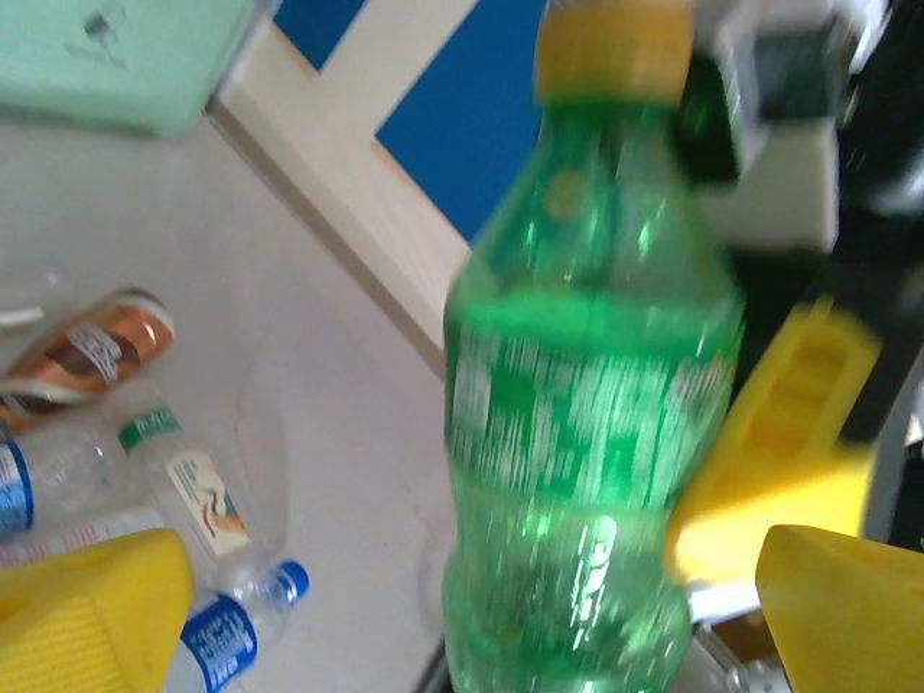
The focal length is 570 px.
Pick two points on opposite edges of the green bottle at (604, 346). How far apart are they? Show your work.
Real size ~ 5.6 cm
Endpoints: (446, 345), (736, 347)
Size in pixels = sqrt((736 - 446)**2 + (347 - 345)**2) = 290 px
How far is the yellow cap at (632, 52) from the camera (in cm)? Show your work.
Real size ~ 2.8 cm
Endpoints: (536, 52), (690, 52)
Size in pixels = 690 - 536 = 154 px
Depth = focal length * real size / size in pixels = 570 * 2.8 / 154 = 10.4 cm
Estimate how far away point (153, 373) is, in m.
0.48
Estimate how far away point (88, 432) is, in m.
0.37
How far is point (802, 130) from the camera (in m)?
0.14
